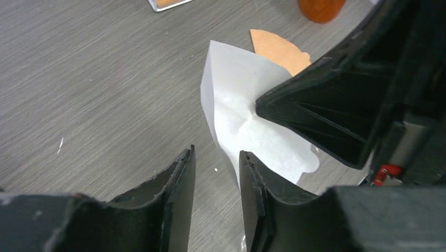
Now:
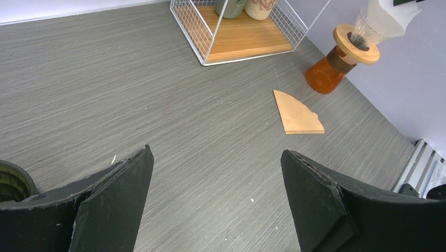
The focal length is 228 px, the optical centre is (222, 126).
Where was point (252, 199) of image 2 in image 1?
[216, 169]
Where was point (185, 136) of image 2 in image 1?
[137, 106]
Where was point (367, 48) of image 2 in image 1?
out of view
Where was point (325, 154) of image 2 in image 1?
hidden
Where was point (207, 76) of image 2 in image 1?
[163, 26]
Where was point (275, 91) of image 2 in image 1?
[253, 31]
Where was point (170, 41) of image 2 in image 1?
out of view
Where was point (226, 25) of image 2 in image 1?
out of view
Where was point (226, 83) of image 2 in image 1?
[188, 31]
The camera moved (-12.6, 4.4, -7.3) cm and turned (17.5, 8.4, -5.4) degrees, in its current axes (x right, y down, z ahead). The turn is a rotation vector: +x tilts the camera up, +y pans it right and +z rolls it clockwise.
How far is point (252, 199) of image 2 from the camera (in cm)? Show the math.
Match in image 1: (216, 169)
Lens distortion: small
With the camera's turn undone = (216, 169) rotated by (-17.5, -8.4, 5.4) degrees = (171, 247)
Disparity in x = 171 - 252 = -81 px
Pixels from centre = 171 - 222 = -51 px
Depth = (focal length × move right - pixels from centre × move ahead) / disparity = (228 × (-12.6) - (-51) × (-7.3)) / (-81) = (-2872.8 - 372.3) / (-81) = -3245.1 / (-81) = 40.1 cm
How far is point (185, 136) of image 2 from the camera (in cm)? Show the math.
Match in image 1: (137, 106)
Lens distortion: small
With the camera's turn undone = (137, 106) rotated by (-17.5, -8.4, 5.4) degrees = (94, 167)
Disparity in x = 94 - 185 = -91 px
Pixels from centre = 94 - 222 = -128 px
Depth = (focal length × move right - pixels from centre × move ahead) / disparity = (228 × (-12.6) - (-128) × (-7.3)) / (-91) = (-2872.8 - 934.4) / (-91) = -3807.2 / (-91) = 41.8 cm
